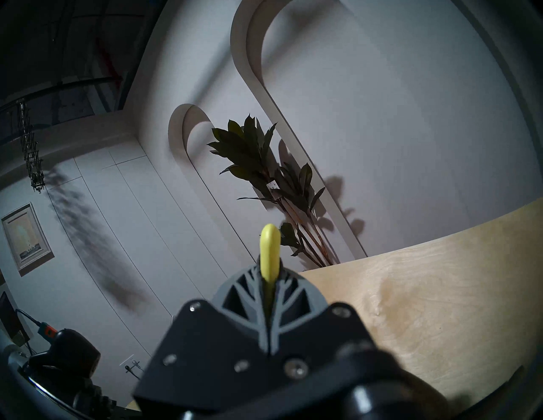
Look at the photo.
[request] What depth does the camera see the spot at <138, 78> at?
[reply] The depth is 2.05m.
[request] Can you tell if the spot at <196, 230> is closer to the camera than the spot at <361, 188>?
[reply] No.
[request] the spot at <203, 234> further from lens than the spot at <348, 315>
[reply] Yes.
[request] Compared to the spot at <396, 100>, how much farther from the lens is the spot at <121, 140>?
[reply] Estimated 1.20m.
